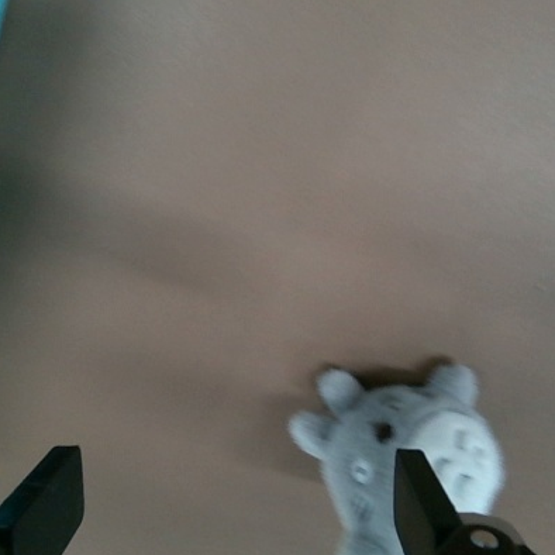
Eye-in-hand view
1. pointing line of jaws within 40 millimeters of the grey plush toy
No.
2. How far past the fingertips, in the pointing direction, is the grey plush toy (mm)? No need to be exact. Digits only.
101
